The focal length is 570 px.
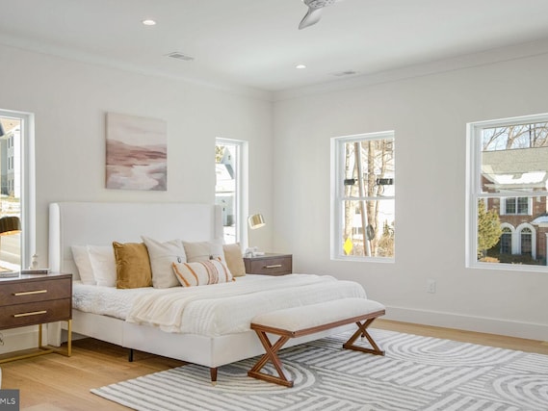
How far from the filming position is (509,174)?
550 centimetres

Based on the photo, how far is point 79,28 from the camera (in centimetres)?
453

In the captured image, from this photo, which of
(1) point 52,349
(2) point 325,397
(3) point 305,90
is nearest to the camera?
(2) point 325,397

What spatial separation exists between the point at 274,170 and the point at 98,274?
3037 mm

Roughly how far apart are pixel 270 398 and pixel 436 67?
12.6 ft

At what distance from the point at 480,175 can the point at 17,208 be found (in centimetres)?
435

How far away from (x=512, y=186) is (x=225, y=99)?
3.26 meters

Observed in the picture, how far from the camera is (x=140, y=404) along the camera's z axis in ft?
11.0

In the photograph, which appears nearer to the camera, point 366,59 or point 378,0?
point 378,0

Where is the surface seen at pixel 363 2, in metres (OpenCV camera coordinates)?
(0.64, -1.45, 4.07)

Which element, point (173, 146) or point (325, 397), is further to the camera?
point (173, 146)

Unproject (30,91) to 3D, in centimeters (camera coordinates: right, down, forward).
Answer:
(-211, -98, 487)

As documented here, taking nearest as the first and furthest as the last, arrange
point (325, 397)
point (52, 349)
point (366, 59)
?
point (325, 397)
point (52, 349)
point (366, 59)

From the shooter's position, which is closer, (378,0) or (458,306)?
(378,0)

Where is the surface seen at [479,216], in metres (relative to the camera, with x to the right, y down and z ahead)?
(2.02, 0.10, 5.65)

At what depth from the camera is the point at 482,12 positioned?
4315 mm

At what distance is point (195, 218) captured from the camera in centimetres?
606

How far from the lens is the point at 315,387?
3.70 meters

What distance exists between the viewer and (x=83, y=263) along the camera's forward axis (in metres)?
4.90

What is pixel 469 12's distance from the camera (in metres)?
4.33

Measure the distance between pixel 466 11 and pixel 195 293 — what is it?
9.57ft

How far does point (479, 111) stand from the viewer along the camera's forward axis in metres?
5.55

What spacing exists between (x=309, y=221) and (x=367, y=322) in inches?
94.4
